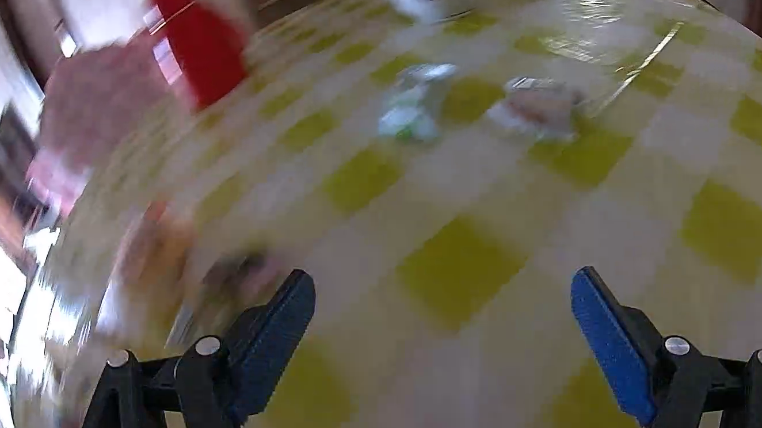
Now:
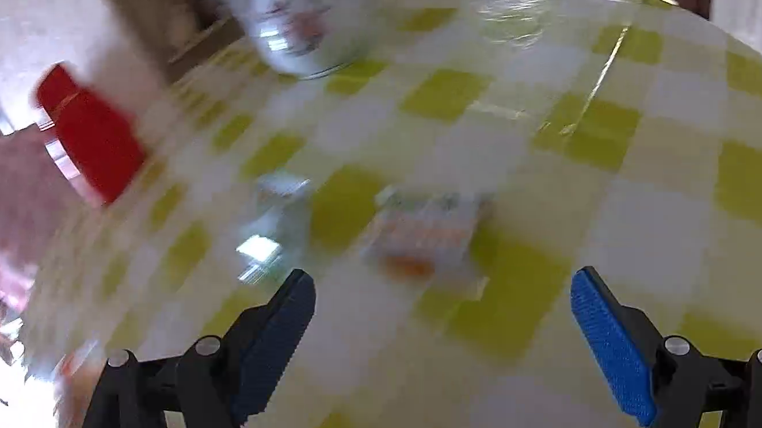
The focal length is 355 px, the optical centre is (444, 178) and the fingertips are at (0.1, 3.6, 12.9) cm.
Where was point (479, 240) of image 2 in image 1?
[573, 115]
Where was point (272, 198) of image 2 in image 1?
[419, 79]
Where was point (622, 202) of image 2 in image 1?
[667, 114]
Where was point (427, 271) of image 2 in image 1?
[545, 121]
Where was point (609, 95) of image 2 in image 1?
[664, 59]
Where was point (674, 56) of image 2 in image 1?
[714, 43]
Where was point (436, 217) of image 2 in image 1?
[549, 94]
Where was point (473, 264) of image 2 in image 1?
[572, 124]
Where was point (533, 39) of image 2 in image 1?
[611, 19]
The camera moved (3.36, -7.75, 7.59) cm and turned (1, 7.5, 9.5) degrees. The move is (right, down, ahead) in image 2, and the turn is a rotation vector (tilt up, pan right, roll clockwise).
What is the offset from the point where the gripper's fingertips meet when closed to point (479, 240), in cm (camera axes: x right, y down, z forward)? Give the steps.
Match in image 1: (573, 115)
Lens distortion: small
Corrected for the turn = (573, 115) rotated by (-1, -7.5, -9.5) degrees = (511, 108)
Shift in y = 108 - 240 = -132 px
Pixels from centre = 108 - 178 = -70 px
Depth = (focal length * move down - pixels from centre * move ahead) / shift = (355 * (-7.75) - (-70) * 7.59) / (-132) = (-2751.25 - (-531.3)) / (-132) = -2219.95 / (-132) = 16.8 cm
Right of the camera = (x - centre x) * depth / focal length = (479 - 444) * 16.8 / 355 = 1.7 cm
Down from the camera = (y - centre y) * depth / focal length = (240 - 178) * 16.8 / 355 = 2.9 cm
Offset = (right, down, depth) - fingertips = (1.7, 2.9, 16.8) - (0.1, 3.6, 12.9) = (1.6, -0.7, 3.9) cm
Between the fingers? no
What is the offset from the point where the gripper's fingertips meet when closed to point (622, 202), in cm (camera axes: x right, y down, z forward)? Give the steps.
Match in image 1: (667, 114)
Lens distortion: too large to triangulate
Depth by eye ~ 16.1 cm
Right of the camera ~ 8.9 cm
Down from the camera ~ 1.2 cm
Offset = (right, down, depth) - fingertips = (8.9, 1.2, 16.1) - (0.1, 3.6, 12.9) = (8.8, -2.4, 3.2) cm
Between the fingers? no
